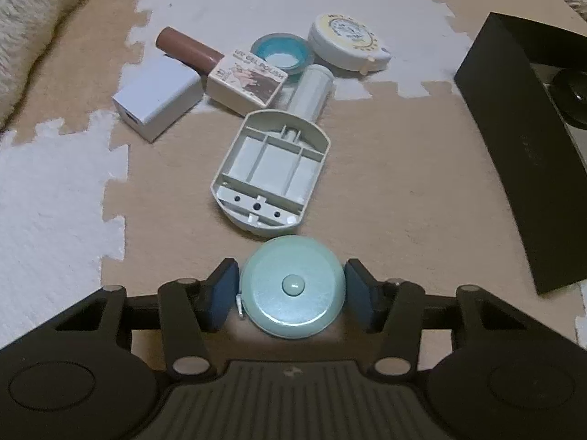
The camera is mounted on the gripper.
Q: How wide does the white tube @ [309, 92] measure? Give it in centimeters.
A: 1.8 cm
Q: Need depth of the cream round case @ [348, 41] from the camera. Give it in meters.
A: 0.211 m
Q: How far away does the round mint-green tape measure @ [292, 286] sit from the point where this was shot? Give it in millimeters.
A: 137 mm
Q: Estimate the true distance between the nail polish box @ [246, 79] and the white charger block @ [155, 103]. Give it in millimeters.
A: 55 mm
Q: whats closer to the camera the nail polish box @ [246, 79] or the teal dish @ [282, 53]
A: the nail polish box
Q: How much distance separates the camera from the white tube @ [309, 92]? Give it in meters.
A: 0.197 m
